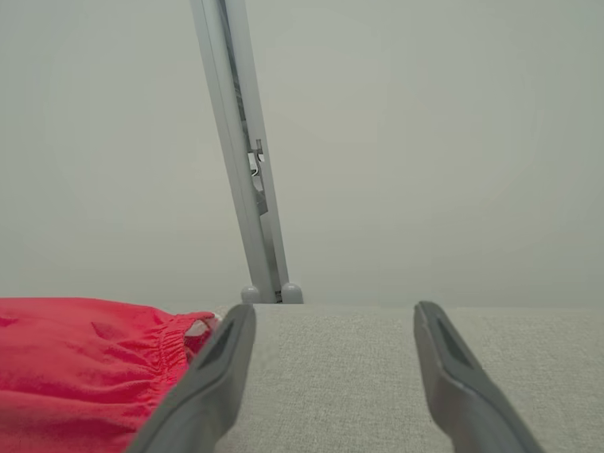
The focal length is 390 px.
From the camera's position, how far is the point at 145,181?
0.704 m

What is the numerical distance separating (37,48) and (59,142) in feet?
0.488

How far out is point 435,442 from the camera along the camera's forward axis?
21.8 centimetres

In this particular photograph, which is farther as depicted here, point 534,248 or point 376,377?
point 534,248

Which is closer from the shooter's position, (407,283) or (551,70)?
(551,70)

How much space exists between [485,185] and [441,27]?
0.225 m

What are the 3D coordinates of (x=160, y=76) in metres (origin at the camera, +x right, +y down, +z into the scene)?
(-0.216, -0.230, 0.629)

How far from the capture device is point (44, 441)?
0.191 metres

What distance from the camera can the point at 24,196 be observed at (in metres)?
0.773

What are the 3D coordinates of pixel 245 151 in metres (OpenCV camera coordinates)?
(-0.091, -0.121, 0.656)

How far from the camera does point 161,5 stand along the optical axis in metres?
0.590

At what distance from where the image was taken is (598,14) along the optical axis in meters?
0.459

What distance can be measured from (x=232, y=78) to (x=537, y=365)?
0.555 metres

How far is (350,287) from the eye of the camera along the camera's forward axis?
695 millimetres

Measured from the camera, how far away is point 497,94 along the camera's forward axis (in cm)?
52.3

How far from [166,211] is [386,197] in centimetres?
38.5

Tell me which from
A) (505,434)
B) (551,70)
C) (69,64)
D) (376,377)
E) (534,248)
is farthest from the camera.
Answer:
(69,64)

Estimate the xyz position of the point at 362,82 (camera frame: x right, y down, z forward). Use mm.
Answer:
(87, -205, 569)

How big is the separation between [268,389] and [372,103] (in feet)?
1.430

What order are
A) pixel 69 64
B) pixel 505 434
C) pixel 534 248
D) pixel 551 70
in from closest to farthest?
pixel 505 434 → pixel 551 70 → pixel 534 248 → pixel 69 64

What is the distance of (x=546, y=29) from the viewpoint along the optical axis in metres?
0.481

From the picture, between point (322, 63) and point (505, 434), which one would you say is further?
point (322, 63)

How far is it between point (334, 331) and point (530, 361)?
0.160m
